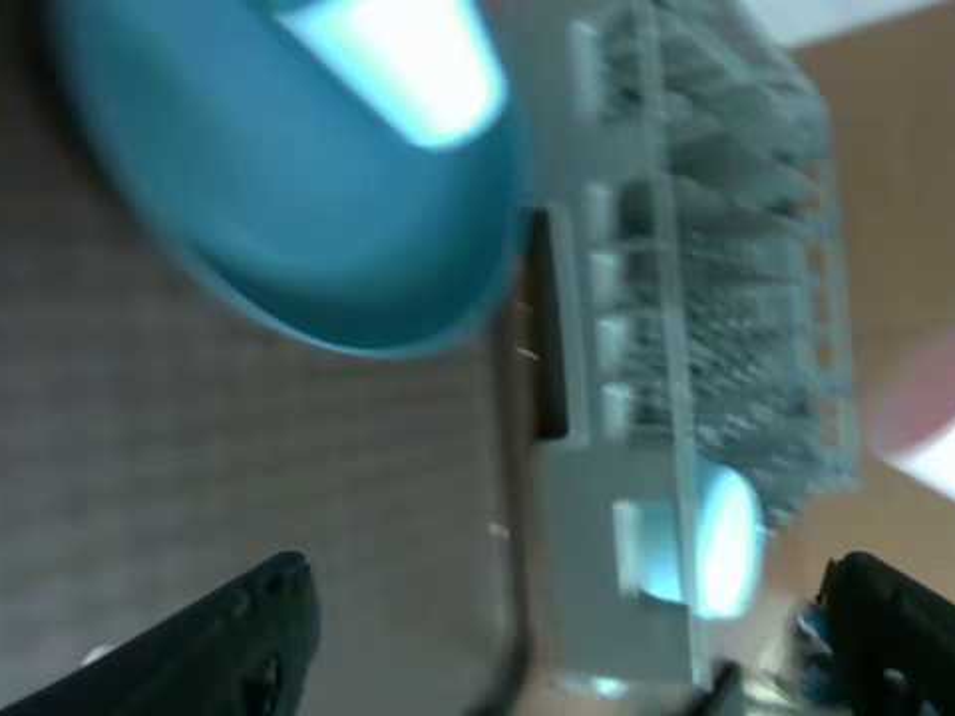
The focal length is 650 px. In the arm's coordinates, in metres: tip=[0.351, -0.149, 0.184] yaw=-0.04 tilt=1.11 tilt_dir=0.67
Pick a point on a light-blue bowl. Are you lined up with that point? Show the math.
Light-blue bowl: at (351, 229)
Going straight down, the gripper lands at: (47, 515)
Error right in the image ≈ 0.100 m
Error up in the image ≈ 0.124 m
Image right, in the arm's axes = (cos(yaw), sin(yaw)) = (cos(-0.04), sin(-0.04)) = (0.999, -0.040)
Image up, in the arm's axes = (-sin(yaw), cos(yaw)) = (0.040, 0.999)
Move = error right × image right + error up × image up = 0.100 × (0.999, -0.040) + 0.124 × (0.040, 0.999) = (0.105, 0.120) m
Target = tip + move = (0.351, -0.149) + (0.105, 0.120) = (0.456, -0.029) m
Length of the move = √(0.105² + 0.120²) = 0.159 m
Lined up (within 0.02 m)? 0.159 ≥ 0.02, so no
